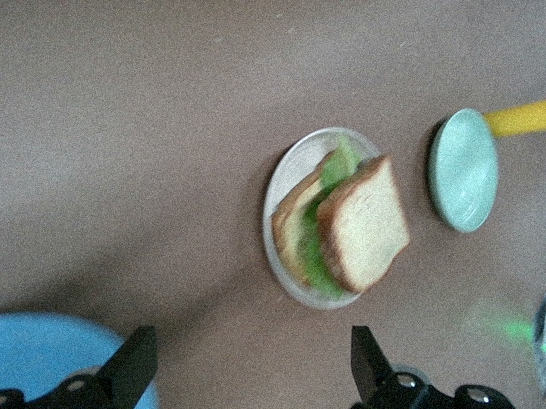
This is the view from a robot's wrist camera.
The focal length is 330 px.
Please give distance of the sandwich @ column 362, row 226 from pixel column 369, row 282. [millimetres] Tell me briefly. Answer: I get 58 mm.
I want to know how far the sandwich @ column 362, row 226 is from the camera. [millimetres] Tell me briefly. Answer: I'd say 325 mm.
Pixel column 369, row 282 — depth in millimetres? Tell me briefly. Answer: 330 mm, roughly.
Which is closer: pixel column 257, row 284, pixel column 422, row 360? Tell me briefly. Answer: That would be pixel column 257, row 284.
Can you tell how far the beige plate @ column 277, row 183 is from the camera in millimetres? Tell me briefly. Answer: I'd say 340 mm.
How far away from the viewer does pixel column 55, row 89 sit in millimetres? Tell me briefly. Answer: Roughly 241 mm from the viewpoint.
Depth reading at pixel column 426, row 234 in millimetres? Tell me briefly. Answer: Maybe 519 mm.
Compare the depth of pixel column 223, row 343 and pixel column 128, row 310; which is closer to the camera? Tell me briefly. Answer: Pixel column 128, row 310 is nearer the lens.
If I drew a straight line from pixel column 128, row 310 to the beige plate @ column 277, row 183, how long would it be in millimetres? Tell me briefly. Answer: They're about 179 mm apart.
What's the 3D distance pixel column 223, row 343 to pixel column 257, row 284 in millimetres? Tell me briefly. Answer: That's roughly 66 mm.
